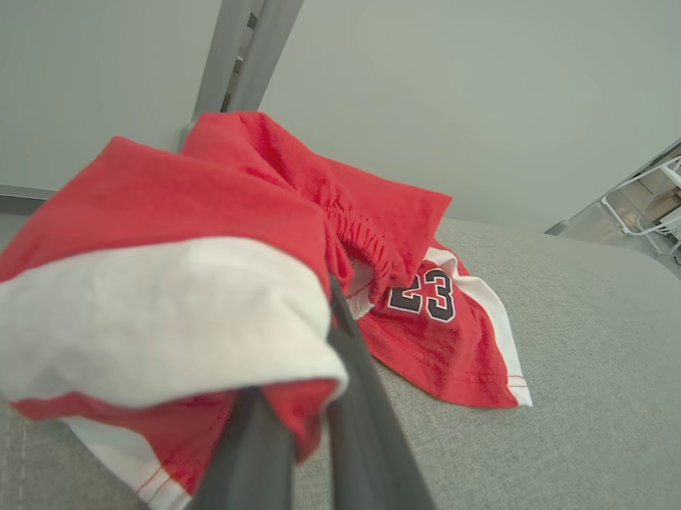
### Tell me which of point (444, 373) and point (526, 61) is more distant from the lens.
point (526, 61)

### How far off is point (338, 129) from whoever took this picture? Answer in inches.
20.7 inches

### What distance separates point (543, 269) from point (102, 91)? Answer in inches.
20.4 inches

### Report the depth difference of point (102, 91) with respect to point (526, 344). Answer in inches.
4.0 inches

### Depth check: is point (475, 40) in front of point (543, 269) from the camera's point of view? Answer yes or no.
no

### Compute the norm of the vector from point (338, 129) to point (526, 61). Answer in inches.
11.6 inches

